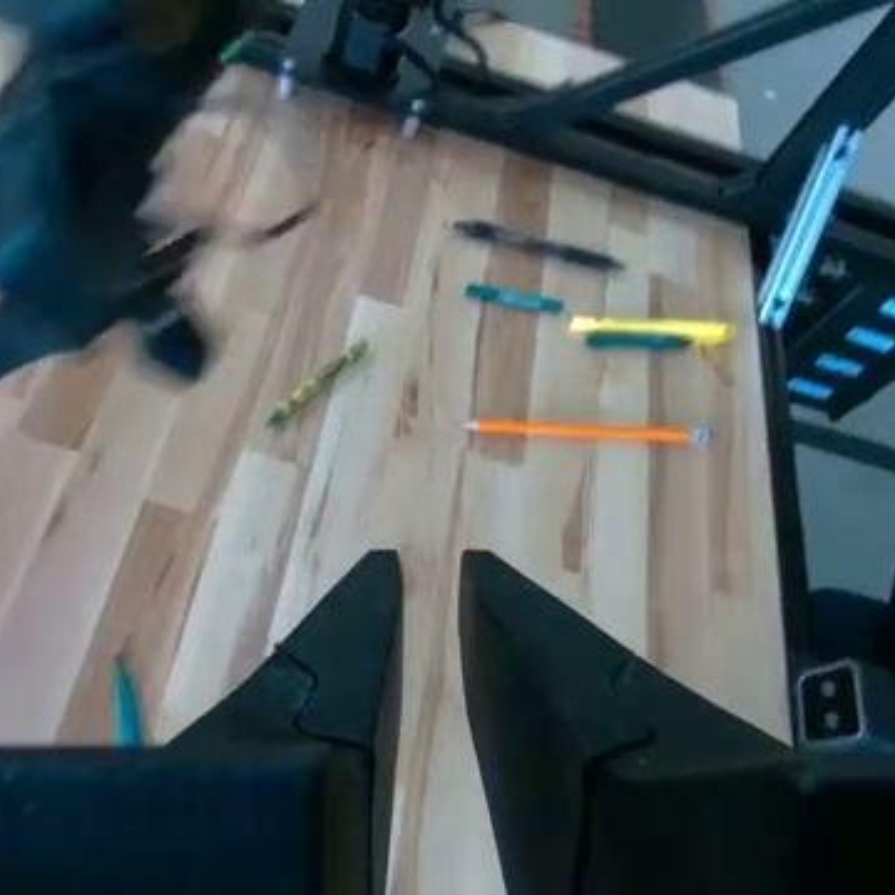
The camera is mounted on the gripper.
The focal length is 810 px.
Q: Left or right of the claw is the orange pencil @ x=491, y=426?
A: Right
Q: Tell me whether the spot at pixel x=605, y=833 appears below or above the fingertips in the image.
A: Below
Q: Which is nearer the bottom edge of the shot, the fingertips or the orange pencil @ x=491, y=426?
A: The fingertips
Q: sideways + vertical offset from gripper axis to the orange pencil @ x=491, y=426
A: Right by 7.1 centimetres / down by 11.0 centimetres
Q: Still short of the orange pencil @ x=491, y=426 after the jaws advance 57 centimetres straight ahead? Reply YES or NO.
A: NO
